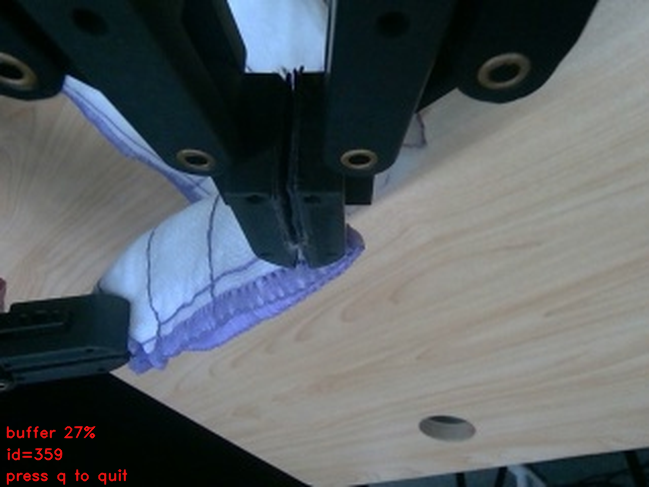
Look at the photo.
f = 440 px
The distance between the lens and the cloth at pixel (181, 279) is 155 mm.
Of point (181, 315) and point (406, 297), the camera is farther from point (406, 297).
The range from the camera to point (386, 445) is 437 mm.
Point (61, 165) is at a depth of 267 mm.
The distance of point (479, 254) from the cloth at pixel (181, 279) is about 165 mm.
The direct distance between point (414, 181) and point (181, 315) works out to 130 mm.
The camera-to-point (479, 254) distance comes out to 246 mm.
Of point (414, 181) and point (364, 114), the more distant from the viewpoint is point (414, 181).
